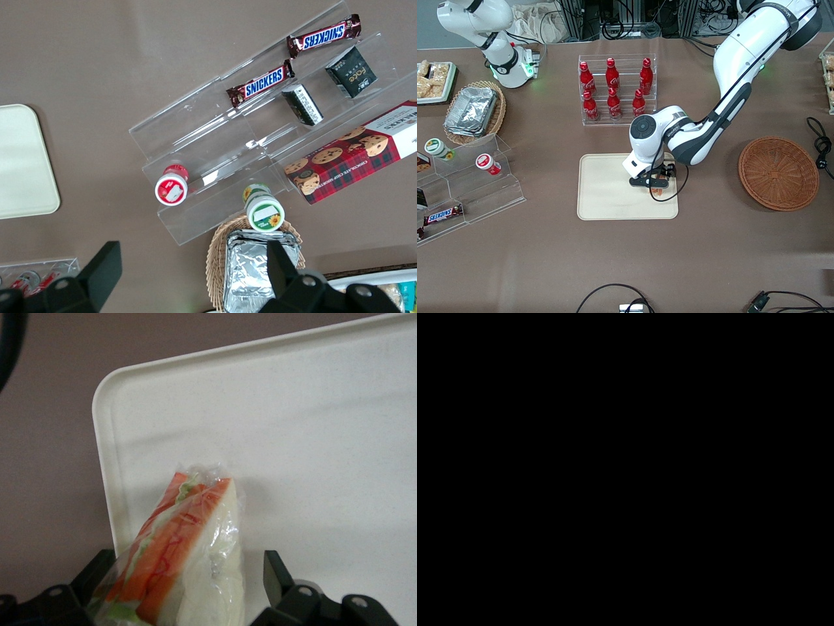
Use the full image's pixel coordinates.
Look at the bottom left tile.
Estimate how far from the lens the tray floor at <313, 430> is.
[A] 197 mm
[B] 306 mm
A

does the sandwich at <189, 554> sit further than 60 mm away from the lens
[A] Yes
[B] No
A

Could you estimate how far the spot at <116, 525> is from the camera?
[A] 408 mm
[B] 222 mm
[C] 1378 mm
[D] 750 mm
B

